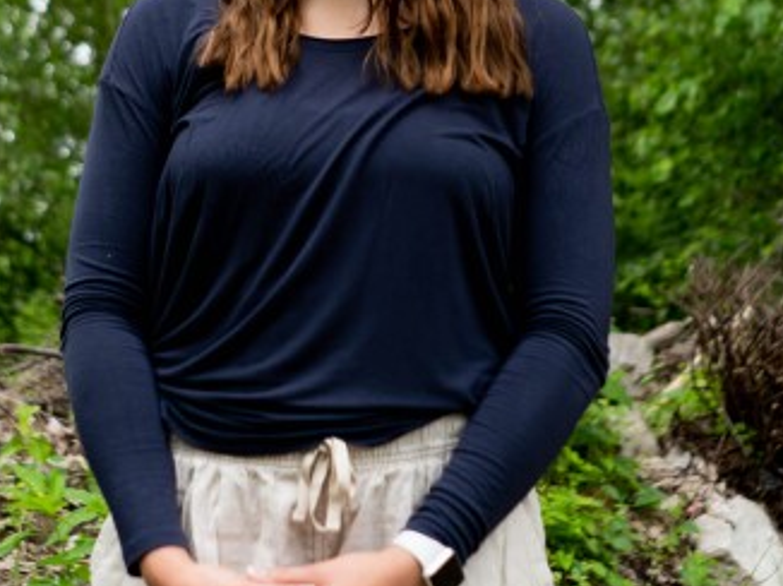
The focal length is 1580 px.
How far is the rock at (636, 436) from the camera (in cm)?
546.1
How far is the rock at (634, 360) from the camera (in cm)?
655.5
